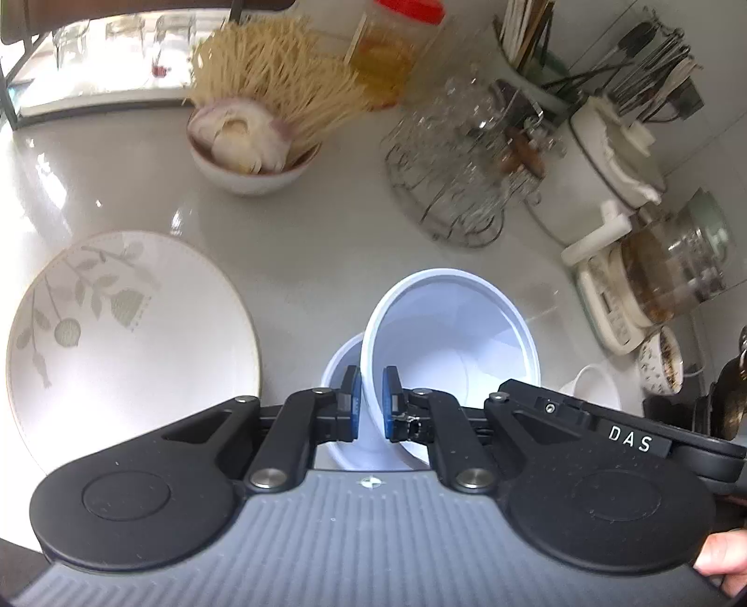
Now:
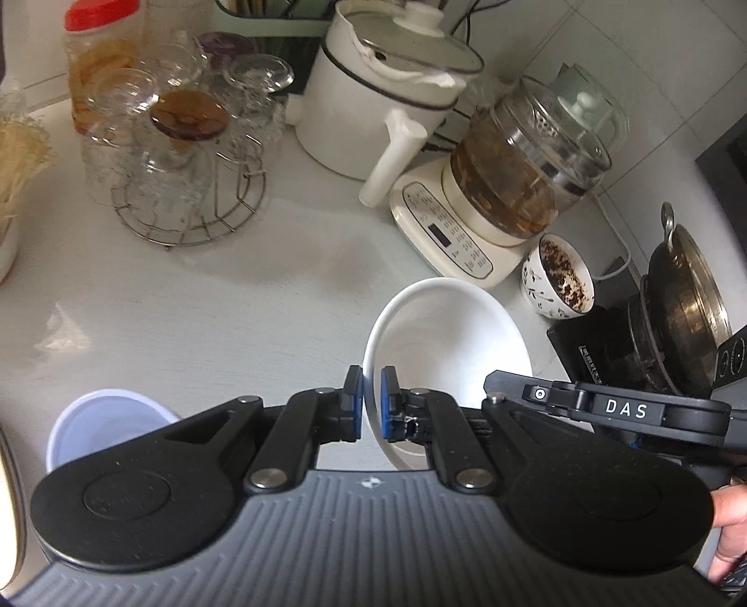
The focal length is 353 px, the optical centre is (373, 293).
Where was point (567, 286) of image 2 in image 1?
[665, 370]
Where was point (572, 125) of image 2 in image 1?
[709, 249]
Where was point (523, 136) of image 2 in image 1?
[680, 247]
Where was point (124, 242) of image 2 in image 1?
[397, 215]
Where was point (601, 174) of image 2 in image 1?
[718, 292]
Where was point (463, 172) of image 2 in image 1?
[630, 259]
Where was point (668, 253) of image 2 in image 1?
[738, 367]
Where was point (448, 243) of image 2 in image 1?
[609, 311]
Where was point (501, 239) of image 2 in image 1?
[639, 319]
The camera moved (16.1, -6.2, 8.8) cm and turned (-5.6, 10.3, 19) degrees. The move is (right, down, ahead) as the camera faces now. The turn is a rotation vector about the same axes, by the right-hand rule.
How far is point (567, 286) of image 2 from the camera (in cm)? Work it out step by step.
In image 1: (665, 370)
Lens distortion: too large to triangulate
Depth ≈ 47.1 cm
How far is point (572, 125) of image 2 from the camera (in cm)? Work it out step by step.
In image 1: (709, 249)
Lens distortion: too large to triangulate
Depth ≈ 29.4 cm
